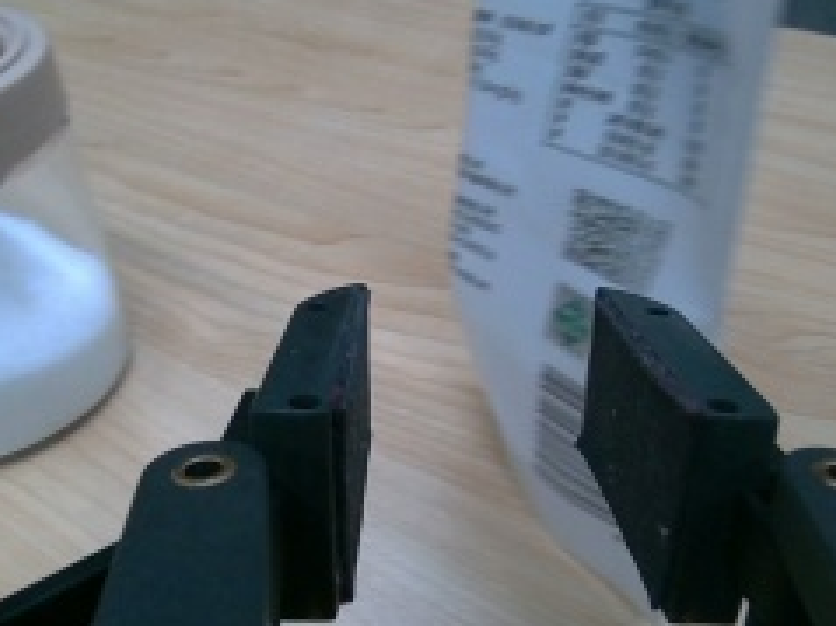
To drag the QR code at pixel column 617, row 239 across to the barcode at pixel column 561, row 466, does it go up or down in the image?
down
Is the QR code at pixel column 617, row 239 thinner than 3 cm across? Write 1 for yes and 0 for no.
1
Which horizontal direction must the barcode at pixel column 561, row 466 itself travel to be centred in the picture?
left
